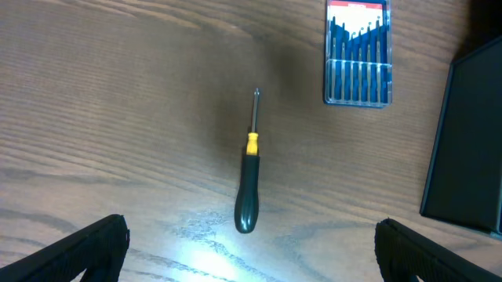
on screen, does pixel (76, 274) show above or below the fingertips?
Below.
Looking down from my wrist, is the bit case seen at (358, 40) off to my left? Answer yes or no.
No.
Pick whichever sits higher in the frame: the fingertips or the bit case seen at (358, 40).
The bit case seen at (358, 40).
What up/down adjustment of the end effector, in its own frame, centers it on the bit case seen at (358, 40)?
Up 49mm.
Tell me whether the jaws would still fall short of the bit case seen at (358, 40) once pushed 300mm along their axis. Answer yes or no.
No.
